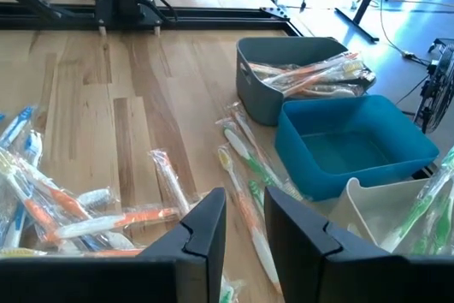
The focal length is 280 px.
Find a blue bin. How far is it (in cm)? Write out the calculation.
Position in the image: (347, 139)
Opposite edges: (280, 157), (412, 123)
Size in the image = √((412 - 280)² + (157 - 123)²) = 136 px
Physical size ≈ 19.4 cm
Depth = focal length × physical size / size in the image = 280 × 19.4 / 136 = 39.9 cm
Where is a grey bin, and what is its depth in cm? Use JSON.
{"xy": [279, 50], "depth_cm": 48.1}
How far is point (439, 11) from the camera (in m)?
3.641
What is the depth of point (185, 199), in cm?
31.3
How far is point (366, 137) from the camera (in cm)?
44.5
